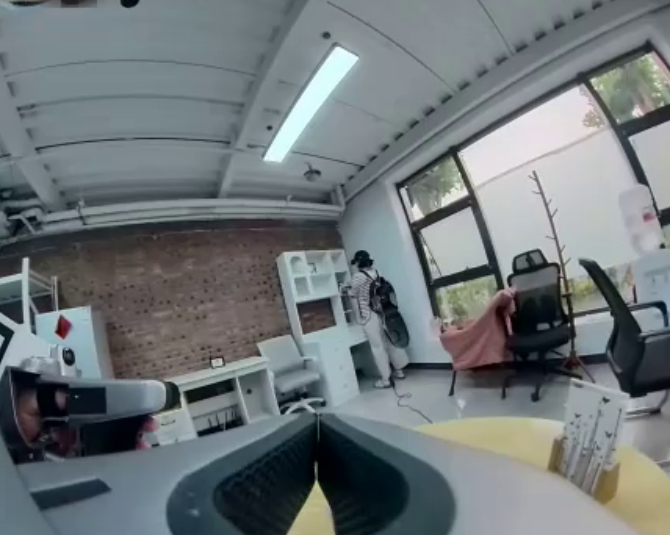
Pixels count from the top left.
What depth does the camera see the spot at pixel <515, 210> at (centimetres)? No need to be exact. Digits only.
227
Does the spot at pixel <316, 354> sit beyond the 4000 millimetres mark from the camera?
Nope
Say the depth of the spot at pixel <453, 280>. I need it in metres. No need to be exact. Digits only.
2.92
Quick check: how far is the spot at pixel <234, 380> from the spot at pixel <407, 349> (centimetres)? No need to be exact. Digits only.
234
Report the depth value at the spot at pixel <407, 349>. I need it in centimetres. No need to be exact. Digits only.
316
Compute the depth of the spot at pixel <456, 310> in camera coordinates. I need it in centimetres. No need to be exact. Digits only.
293
